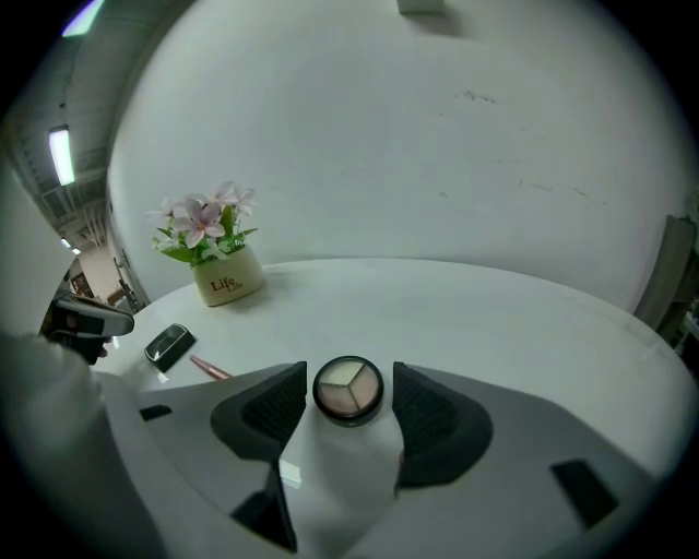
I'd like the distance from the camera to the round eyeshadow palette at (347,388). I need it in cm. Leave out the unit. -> 9.2
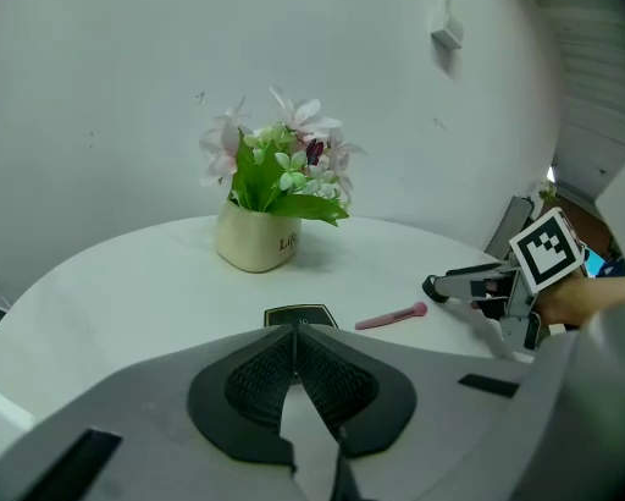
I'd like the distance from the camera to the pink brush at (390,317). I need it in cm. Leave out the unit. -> 20.3
